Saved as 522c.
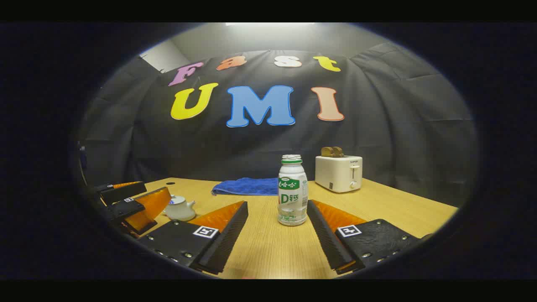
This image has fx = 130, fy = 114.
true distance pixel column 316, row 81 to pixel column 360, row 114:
36.2 centimetres
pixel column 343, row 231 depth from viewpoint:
6.5 centimetres
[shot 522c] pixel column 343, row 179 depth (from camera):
40.3 centimetres
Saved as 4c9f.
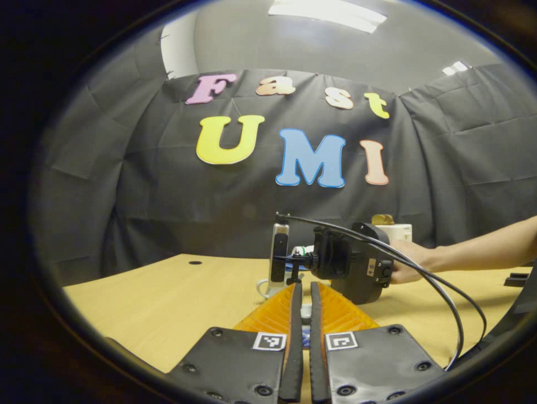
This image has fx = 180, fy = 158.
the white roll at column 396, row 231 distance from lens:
55.5 centimetres
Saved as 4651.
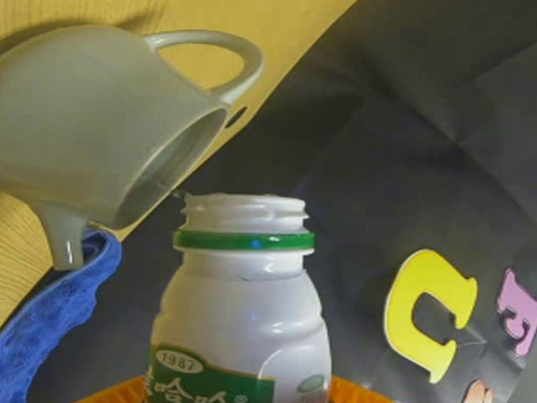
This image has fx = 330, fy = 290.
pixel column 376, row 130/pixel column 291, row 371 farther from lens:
pixel column 376, row 130
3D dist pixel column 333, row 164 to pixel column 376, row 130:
15.1 centimetres
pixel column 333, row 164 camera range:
69.9 centimetres
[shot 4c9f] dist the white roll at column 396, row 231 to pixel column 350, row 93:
104.6 centimetres
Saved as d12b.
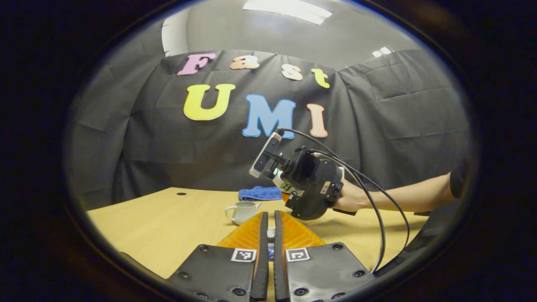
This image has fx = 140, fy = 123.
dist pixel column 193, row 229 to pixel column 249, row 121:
73.0 centimetres
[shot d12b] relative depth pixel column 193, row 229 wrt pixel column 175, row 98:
-42.6 centimetres
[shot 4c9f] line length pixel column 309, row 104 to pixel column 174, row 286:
115.3 centimetres
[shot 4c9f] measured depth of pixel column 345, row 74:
102.4 centimetres
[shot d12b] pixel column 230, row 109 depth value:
80.0 centimetres
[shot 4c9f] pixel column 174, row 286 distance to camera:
41.8 centimetres
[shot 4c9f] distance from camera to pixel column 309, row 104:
90.4 centimetres
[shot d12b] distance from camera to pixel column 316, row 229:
31.6 centimetres
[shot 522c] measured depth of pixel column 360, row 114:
57.5 centimetres
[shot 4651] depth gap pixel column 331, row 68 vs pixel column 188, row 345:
61.9 centimetres
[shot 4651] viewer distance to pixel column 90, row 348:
39.0 centimetres
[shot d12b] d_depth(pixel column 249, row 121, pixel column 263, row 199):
22.3 centimetres
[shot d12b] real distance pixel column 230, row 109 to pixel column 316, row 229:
84.1 centimetres
